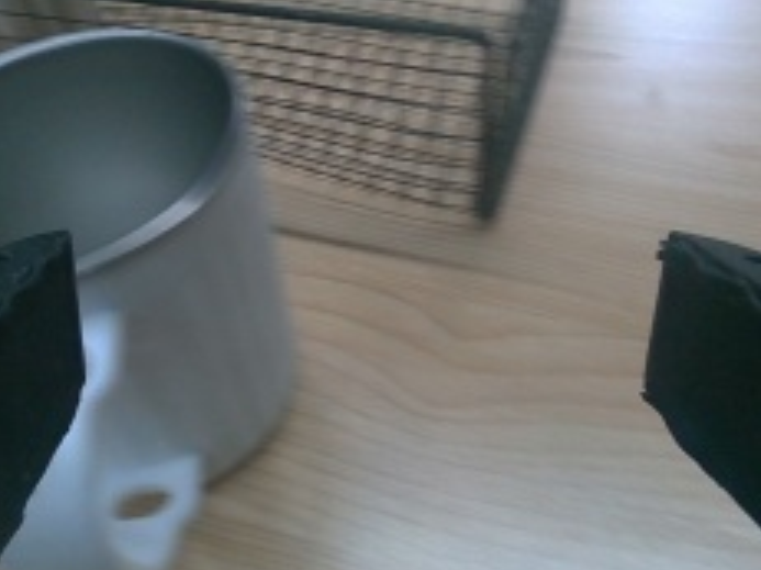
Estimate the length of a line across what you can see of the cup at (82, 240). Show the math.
True size ≈ 13.2 cm
Edges: (6, 55), (195, 512)
Size in the image = √((195 − 6)² + (512 − 55)²) = 495 px
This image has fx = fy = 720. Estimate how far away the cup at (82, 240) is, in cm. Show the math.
Depth = focal length × true size / size in the image = 720 × 13.2 / 495 = 19.2 cm
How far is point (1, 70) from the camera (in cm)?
18.2
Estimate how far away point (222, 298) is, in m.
0.157
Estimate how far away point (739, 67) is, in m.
0.295
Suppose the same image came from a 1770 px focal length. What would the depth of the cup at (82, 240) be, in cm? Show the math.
Depth = focal length × true size / size in the image = 1770 × 13.2 / 495 = 47.2 cm
